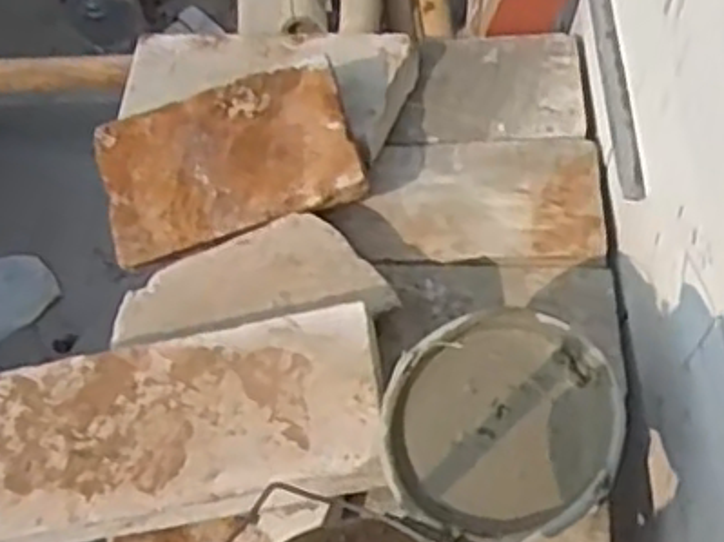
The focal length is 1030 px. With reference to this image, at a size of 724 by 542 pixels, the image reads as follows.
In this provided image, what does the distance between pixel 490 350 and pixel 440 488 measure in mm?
167

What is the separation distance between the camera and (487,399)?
3.798ft

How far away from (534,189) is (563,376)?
46.0cm

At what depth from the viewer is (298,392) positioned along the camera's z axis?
3.902ft

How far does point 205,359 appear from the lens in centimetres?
122.4

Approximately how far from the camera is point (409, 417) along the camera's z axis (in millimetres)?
1149

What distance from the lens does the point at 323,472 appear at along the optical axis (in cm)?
115.8

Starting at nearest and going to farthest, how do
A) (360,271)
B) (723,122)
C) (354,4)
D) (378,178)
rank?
(723,122) < (360,271) < (378,178) < (354,4)

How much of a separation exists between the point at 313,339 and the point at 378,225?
39.9 cm

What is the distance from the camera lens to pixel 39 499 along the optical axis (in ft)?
3.865

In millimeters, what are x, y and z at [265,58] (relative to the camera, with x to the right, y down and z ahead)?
(-154, -340, 1668)

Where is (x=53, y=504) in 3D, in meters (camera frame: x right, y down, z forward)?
(-0.346, 0.263, 1.169)

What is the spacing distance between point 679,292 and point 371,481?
1.387 ft

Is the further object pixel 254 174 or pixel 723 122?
pixel 254 174

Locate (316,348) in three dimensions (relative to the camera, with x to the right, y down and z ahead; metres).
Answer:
(-0.053, 0.091, 1.204)

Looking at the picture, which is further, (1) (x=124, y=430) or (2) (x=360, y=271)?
(2) (x=360, y=271)

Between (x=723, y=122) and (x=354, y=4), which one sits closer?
(x=723, y=122)

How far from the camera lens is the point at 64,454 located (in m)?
1.200

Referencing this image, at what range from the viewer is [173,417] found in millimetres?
1201

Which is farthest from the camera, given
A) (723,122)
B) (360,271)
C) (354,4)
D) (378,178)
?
(354,4)

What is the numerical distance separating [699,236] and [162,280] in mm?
717

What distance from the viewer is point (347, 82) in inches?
62.93

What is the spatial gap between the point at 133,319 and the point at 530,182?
0.611 metres
